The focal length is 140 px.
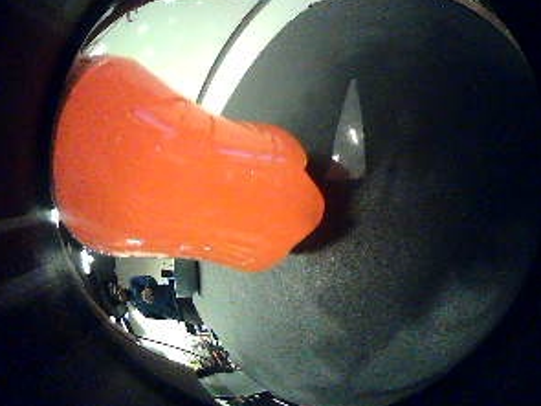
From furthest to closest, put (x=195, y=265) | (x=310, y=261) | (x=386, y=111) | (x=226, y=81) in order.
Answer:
(x=226, y=81)
(x=195, y=265)
(x=310, y=261)
(x=386, y=111)

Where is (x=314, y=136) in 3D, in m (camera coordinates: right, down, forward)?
(0.029, -0.043, 0.082)

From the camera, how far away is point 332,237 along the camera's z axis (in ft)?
0.22

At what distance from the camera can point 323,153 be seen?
0.244ft

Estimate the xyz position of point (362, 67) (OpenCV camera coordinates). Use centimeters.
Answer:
(5.8, -8.7, 4.9)

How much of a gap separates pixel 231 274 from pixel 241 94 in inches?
17.00

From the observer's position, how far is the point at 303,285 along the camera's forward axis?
76 millimetres

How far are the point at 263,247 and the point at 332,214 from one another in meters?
0.04

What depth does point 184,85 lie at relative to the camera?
18.83 inches

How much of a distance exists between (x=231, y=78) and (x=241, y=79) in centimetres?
7.2

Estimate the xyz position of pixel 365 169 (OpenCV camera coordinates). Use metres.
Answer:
(0.043, -0.013, 0.053)

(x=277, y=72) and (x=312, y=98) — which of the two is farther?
(x=277, y=72)

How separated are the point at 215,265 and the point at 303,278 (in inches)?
7.13

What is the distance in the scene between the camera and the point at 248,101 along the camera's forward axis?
0.785ft

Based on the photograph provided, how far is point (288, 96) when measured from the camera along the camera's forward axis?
116mm

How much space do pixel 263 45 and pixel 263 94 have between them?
476 mm

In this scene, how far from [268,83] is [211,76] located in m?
0.55

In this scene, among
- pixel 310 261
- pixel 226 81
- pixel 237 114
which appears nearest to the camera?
pixel 310 261

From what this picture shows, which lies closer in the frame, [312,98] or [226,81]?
[312,98]

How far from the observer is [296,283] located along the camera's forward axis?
81 mm

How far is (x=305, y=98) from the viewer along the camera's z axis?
0.09 meters

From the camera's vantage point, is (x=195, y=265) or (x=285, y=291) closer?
(x=285, y=291)

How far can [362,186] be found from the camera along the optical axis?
55 mm
